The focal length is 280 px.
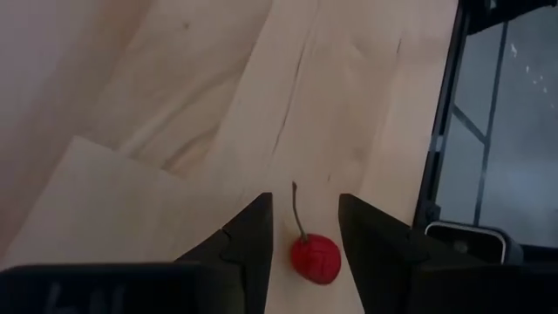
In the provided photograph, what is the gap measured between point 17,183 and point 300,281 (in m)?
0.13

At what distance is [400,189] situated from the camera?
20.8cm

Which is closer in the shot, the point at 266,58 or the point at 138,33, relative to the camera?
the point at 138,33

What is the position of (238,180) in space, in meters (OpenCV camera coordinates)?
(-0.021, 0.010, 0.139)

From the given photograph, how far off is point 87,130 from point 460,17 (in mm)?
293

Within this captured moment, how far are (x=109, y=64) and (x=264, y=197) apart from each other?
0.08 m

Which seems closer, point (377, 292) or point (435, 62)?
point (377, 292)

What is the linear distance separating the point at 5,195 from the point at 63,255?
0.03 meters

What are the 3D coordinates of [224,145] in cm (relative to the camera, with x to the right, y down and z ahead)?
(-2.7, -0.7, 13.6)

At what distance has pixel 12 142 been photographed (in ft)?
0.31

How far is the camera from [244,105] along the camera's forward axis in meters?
0.14

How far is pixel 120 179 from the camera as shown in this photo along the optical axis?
4.37 inches

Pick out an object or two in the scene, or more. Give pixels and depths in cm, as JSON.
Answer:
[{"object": "red cherry", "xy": [314, 258], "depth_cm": 14.0}]

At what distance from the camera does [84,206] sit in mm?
104

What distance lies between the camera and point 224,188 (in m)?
0.13

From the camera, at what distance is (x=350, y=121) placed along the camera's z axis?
0.18 meters

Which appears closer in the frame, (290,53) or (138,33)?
(138,33)

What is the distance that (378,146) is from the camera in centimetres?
19.7
